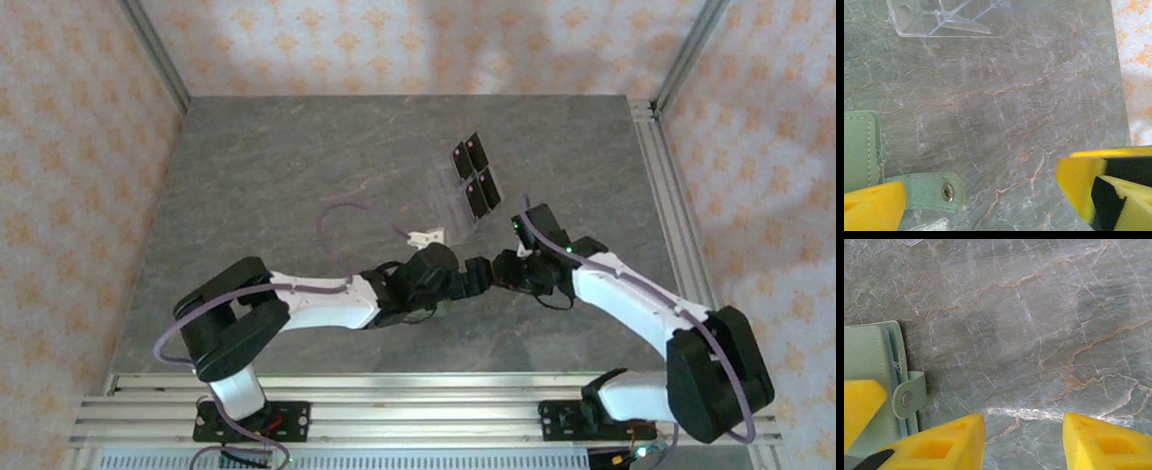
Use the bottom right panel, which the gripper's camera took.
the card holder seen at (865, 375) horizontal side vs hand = left
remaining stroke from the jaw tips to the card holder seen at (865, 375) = 6.9cm
